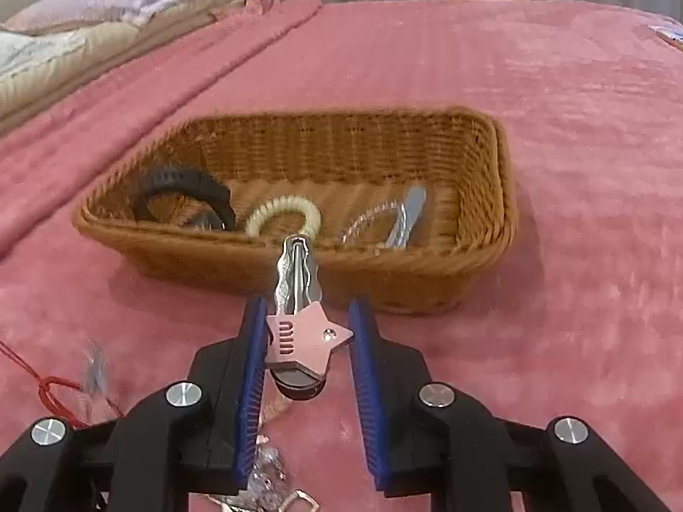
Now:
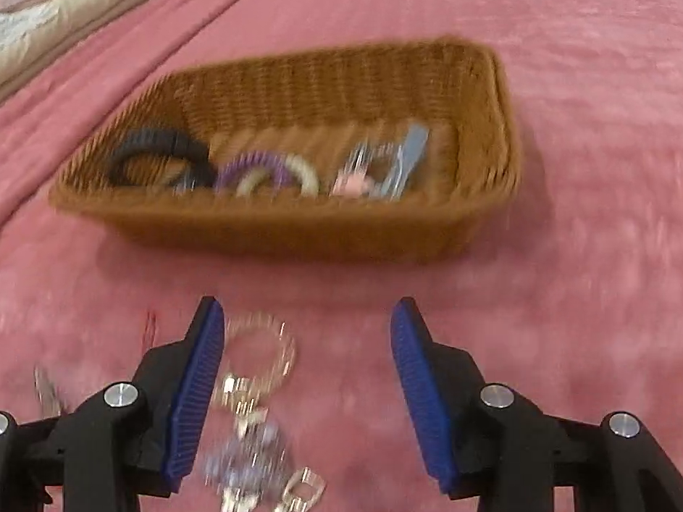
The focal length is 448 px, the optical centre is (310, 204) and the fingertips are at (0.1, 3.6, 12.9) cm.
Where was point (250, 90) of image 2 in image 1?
[269, 143]
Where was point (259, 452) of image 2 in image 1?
[258, 472]
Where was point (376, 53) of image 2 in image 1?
[389, 118]
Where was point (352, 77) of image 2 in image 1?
[365, 140]
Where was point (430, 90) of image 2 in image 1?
[437, 156]
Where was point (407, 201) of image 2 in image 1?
[409, 254]
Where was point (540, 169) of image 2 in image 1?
[533, 234]
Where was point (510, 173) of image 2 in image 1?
[505, 234]
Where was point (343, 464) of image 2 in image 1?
[338, 487]
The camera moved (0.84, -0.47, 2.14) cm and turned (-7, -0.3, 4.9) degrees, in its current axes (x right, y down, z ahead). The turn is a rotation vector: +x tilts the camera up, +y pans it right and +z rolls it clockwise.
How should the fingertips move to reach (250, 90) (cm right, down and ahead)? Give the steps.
Match in image 1: (269, 143)
Lens distortion: small
Corrected for the turn = (269, 143) rotated by (7, 0.3, -4.9) degrees = (263, 90)
Disparity in x = 263 - 250 = 13 px
Pixels from centre = 263 - 310 = -47 px
Depth = (focal length · move right - pixels from centre · move ahead) / disparity = (448 · 0.84 - (-47) · 2.14) / 13 = (376.32 - (-100.58)) / 13 = 476.9 / 13 = 36.7 cm
Right of the camera ≈ -5.0 cm
Down from the camera ≈ -9.5 cm
Offset = (right, down, depth) - fingertips = (-5.0, -9.5, 36.7) - (0.1, 3.6, 12.9) = (-5.1, -13.1, 23.8) cm
If I closed now, would that point be between the fingertips? no
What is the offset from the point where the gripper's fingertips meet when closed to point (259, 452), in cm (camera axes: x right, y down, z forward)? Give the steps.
Match in image 1: (258, 472)
Lens distortion: too large to triangulate
Depth ≈ 16.1 cm
Right of the camera ≈ -2.1 cm
Down from the camera ≈ 10.1 cm
Offset = (right, down, depth) - fingertips = (-2.1, 10.1, 16.1) - (0.1, 3.6, 12.9) = (-2.2, 6.5, 3.2) cm
If I closed now, would that point be between the fingertips? no
